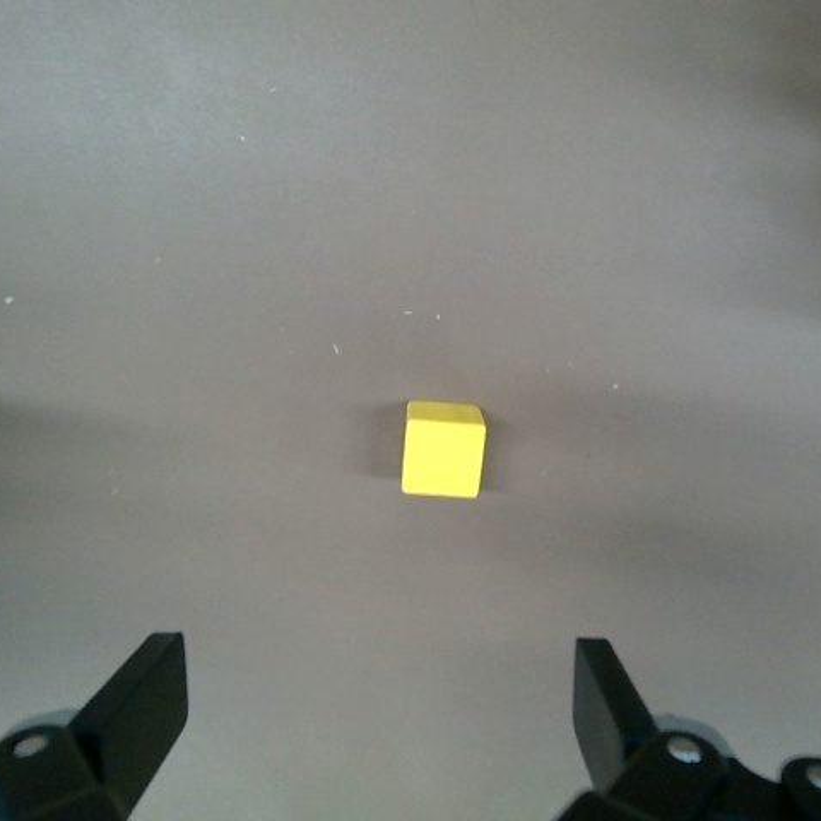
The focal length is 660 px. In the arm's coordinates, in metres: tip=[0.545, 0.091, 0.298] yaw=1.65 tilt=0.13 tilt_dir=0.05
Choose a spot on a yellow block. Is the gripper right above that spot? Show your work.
Yellow block: pixel (447, 435)
Going straight down, the gripper lands at: (411, 394)
Gap right in the image ≈ 0.023 m
Gap up in the image ≈ -0.016 m
Image right, in the arm's axes = (cos(yaw), sin(yaw)) = (cos(1.65), sin(1.65)) = (-0.079, 0.997)
Image up, in the arm's axes = (-sin(yaw), cos(yaw)) = (-0.997, -0.079)
Move = gap right × image right + gap up × image up = 0.023 × (-0.079, 0.997) + (-0.016) × (-0.997, -0.079) = (0.014, 0.024) m
Target = tip + move = (0.545, 0.091) + (0.014, 0.024) = (0.559, 0.115) m
Length of the move = √(0.014² + 0.024²) = 0.028 m
Lined up (within 0.02 m)? 0.028 ≥ 0.02, so no
